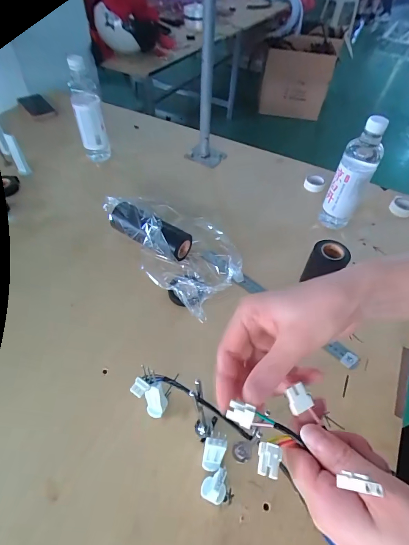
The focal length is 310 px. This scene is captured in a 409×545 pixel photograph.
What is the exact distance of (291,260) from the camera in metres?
0.677

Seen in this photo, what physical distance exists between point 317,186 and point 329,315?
596 millimetres

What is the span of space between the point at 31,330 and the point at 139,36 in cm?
169.4

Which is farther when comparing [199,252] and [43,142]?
[43,142]

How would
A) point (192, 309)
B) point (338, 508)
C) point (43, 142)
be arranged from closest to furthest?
point (338, 508)
point (192, 309)
point (43, 142)

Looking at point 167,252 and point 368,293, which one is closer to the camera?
point 368,293

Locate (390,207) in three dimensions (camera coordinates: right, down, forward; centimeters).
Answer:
(42.4, -14.9, 71.6)

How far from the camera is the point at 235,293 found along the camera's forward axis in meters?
0.547

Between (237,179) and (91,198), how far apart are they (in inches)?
15.63

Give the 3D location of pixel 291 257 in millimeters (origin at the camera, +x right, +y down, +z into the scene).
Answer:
(189, -33, 679)

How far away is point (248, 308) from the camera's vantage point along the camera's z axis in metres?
0.253

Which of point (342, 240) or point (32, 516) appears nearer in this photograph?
point (32, 516)

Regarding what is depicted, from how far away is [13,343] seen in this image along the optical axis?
48.3cm

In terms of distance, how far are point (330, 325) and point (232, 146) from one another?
2.500 feet

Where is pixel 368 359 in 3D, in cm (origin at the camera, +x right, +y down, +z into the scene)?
(25.4, 13.5, 48.4)

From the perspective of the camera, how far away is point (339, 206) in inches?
24.53

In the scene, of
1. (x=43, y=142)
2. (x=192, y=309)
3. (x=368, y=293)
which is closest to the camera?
(x=368, y=293)

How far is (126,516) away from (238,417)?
0.822ft

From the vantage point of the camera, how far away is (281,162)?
86.8cm

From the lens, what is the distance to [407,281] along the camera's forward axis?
0.838 ft

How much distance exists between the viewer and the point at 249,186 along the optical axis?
0.879m

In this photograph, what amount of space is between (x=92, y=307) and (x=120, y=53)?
1614mm

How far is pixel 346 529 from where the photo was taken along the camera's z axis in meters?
0.179
